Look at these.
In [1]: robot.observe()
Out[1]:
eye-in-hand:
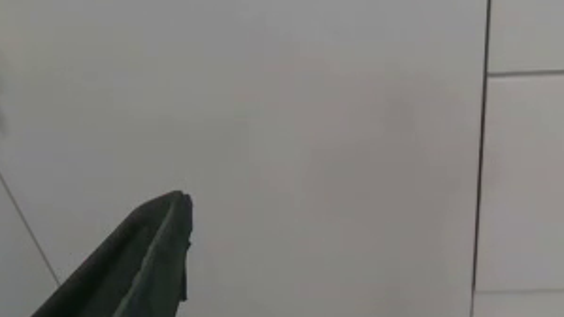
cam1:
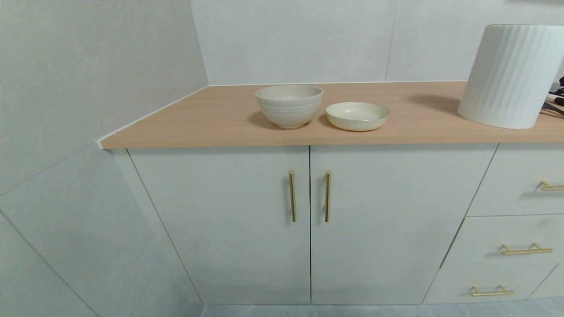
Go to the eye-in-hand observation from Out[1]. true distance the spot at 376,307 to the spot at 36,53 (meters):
0.343
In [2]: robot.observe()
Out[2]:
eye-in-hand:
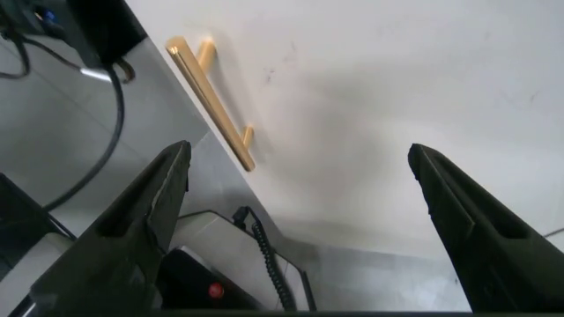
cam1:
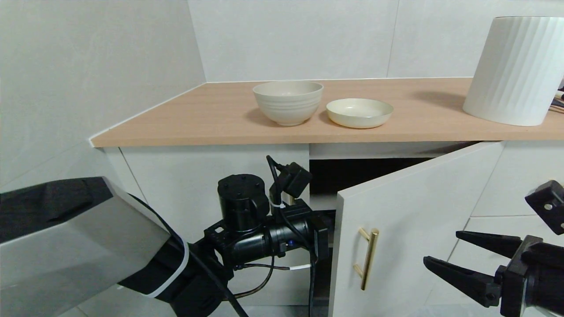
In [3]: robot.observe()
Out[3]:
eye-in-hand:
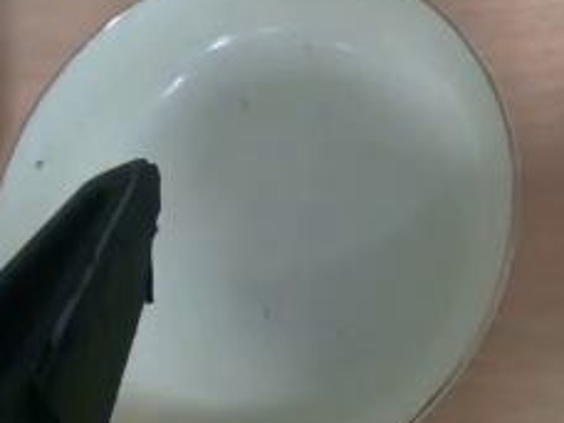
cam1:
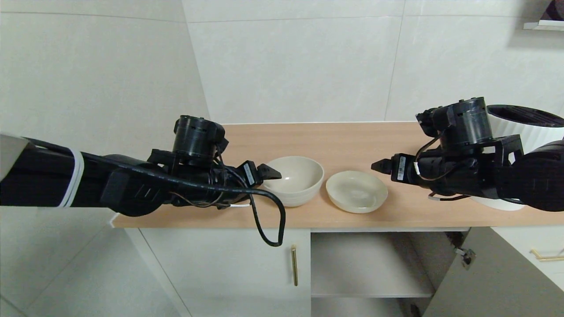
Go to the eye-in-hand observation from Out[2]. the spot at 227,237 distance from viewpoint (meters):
0.642
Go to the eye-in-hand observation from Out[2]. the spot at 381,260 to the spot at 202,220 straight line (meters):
0.437
